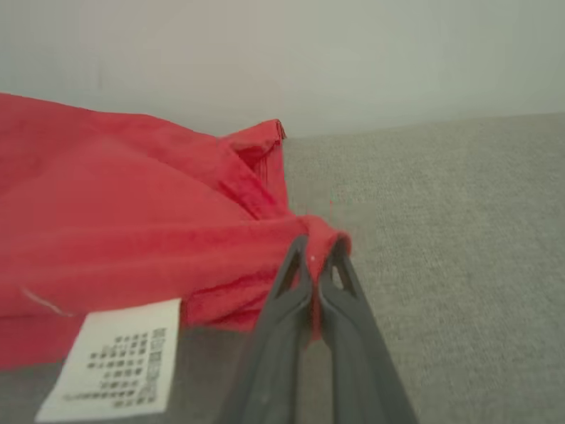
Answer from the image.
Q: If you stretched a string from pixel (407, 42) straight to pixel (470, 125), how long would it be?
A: Estimated: 13.6 cm.
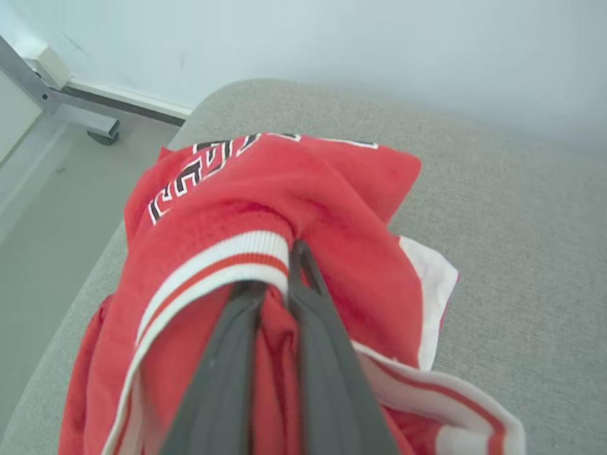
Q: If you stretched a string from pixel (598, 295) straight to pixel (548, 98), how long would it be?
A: Estimated: 26.1 cm.
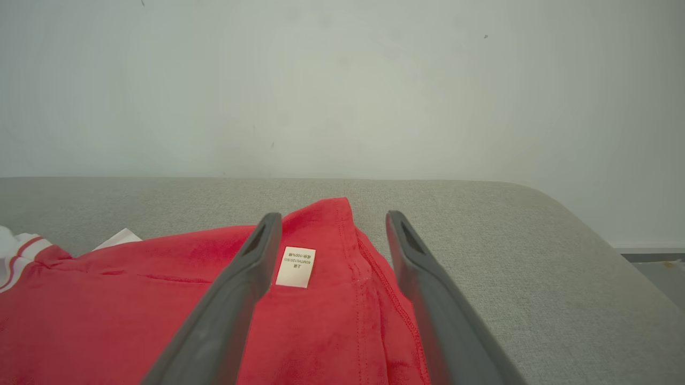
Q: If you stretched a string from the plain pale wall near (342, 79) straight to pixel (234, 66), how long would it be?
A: Estimated: 19.6 cm.
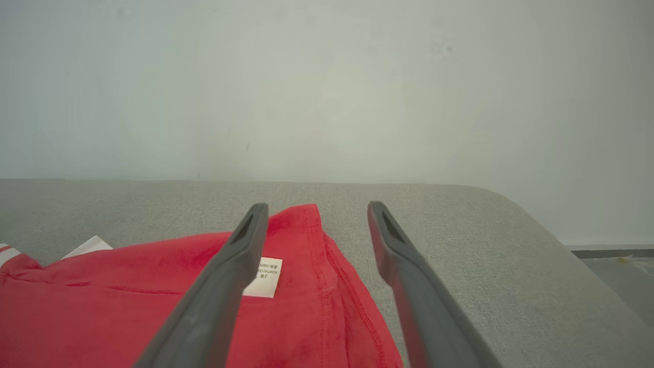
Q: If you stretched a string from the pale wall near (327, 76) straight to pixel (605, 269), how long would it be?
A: Estimated: 98.6 cm.
